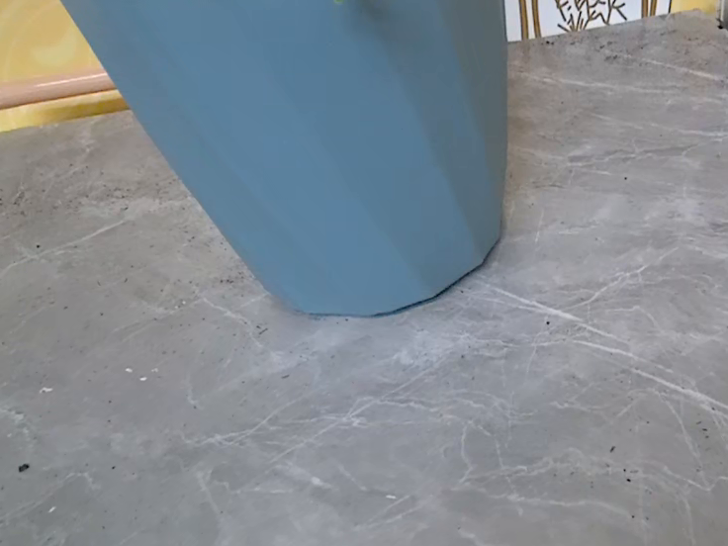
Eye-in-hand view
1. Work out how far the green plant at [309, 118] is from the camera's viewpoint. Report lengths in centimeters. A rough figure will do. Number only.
22
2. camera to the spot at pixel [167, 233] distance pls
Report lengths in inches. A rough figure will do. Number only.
15
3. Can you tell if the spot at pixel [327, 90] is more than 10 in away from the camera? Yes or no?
no
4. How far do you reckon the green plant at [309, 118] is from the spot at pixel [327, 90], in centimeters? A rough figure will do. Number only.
1
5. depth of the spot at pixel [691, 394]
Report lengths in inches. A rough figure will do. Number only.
8
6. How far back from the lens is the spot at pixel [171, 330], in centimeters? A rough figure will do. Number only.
31
